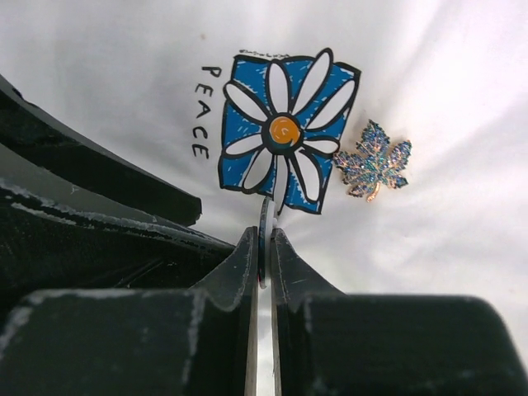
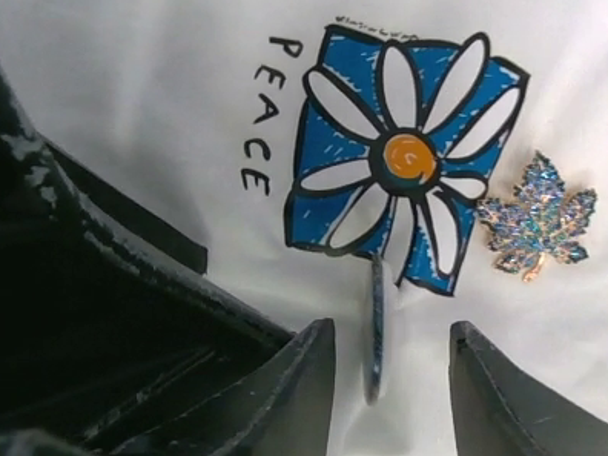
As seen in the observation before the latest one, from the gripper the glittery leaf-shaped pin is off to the right.
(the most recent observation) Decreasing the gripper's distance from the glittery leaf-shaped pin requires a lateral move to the right.
